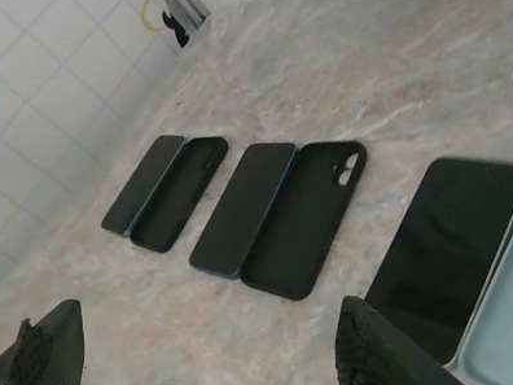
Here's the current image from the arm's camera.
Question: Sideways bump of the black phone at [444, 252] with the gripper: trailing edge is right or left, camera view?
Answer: Left.

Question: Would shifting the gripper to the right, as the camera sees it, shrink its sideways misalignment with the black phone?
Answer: Yes.

